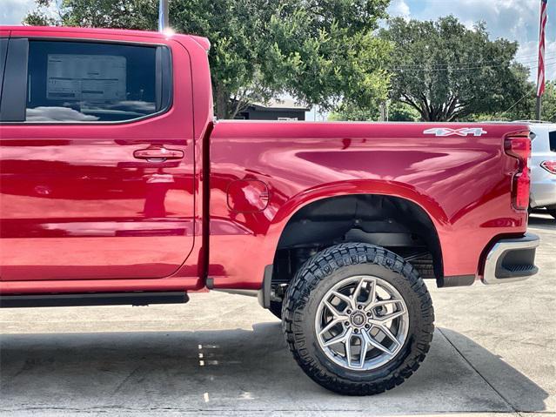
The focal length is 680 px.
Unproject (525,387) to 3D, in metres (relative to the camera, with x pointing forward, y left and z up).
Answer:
(4.06, -1.49, -1.08)

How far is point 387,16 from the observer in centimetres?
2964

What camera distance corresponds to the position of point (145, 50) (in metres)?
3.92

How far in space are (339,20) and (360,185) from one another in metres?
25.4

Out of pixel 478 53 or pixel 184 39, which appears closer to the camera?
pixel 184 39

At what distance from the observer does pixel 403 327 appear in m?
3.94

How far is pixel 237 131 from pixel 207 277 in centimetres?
85

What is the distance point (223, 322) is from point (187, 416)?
6.68 feet

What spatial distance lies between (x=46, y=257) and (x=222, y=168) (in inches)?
42.2

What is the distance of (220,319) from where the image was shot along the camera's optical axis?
5692 mm

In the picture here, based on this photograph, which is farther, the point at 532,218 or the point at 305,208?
the point at 532,218

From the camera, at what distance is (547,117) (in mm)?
78230

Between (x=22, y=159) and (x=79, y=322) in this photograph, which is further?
(x=79, y=322)

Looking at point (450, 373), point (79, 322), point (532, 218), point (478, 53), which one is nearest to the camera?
point (450, 373)

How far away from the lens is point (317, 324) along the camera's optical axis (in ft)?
12.6

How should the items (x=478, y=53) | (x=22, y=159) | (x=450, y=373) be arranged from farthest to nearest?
1. (x=478, y=53)
2. (x=450, y=373)
3. (x=22, y=159)

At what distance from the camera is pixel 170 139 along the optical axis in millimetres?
3748

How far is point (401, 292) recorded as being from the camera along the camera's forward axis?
3902 millimetres

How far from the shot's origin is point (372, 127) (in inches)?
152

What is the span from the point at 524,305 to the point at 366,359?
2812 mm

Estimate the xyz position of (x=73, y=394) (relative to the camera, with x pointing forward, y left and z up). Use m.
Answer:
(3.90, 1.18, -1.07)

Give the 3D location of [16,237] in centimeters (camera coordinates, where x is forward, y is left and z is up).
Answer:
(364, 141, -15)

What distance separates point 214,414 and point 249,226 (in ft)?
3.38
